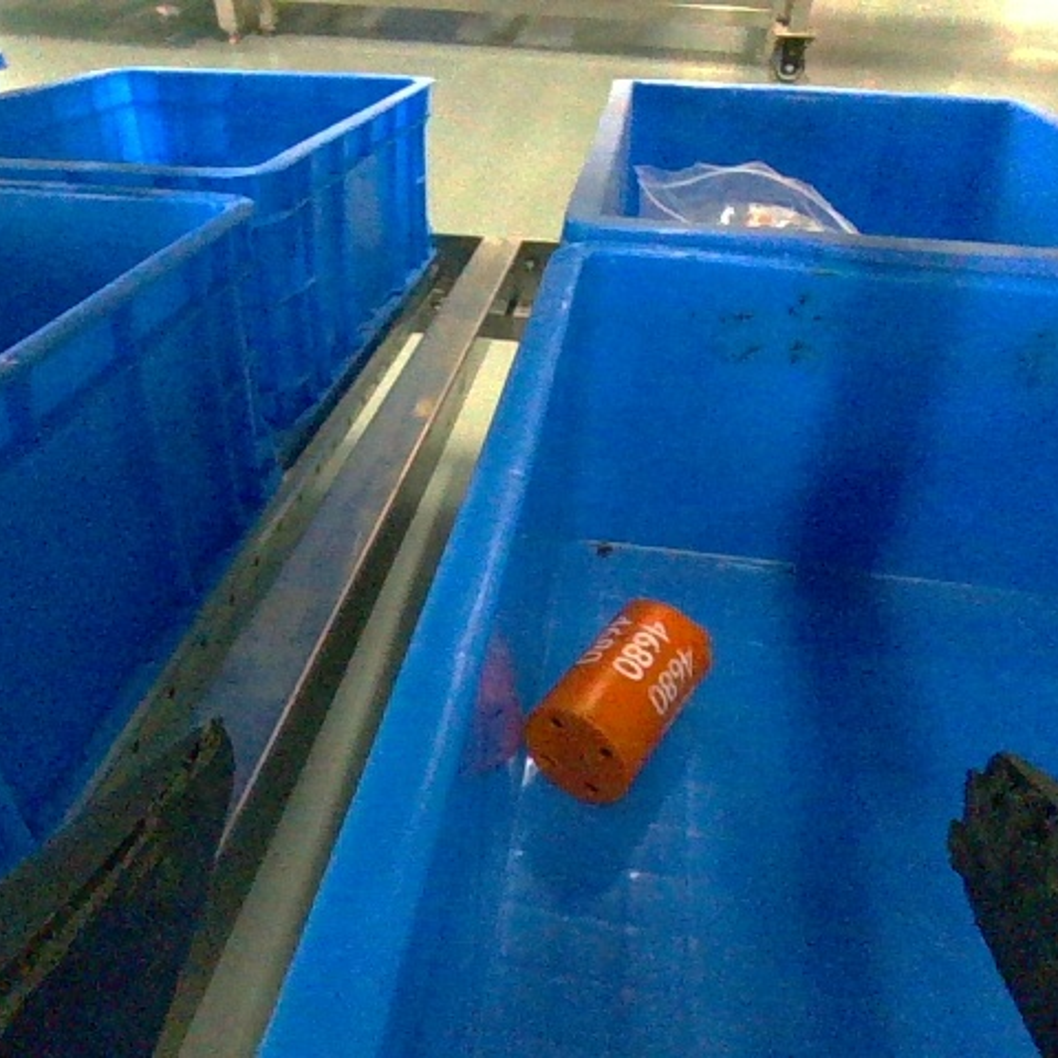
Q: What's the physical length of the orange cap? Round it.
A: 8 centimetres
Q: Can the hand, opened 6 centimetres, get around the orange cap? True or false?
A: true
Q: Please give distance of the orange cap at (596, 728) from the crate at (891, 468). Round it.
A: 22 centimetres
